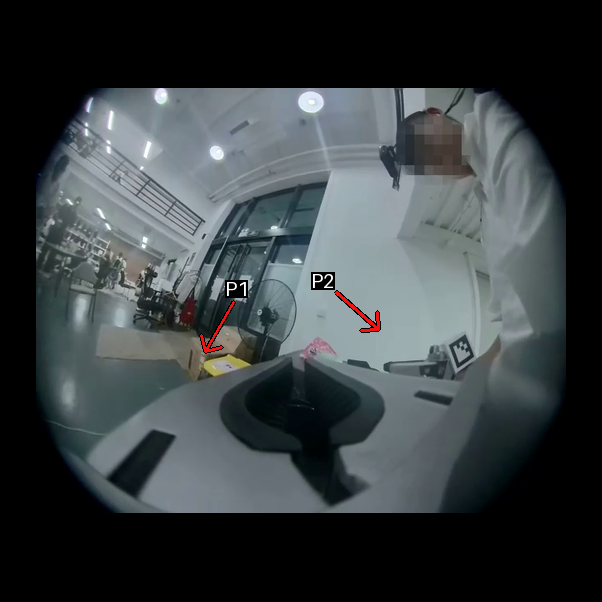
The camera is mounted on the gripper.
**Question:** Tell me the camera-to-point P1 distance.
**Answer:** 1.12 m

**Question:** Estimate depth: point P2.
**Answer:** 1.17 m

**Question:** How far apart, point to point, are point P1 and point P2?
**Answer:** 1.89 m

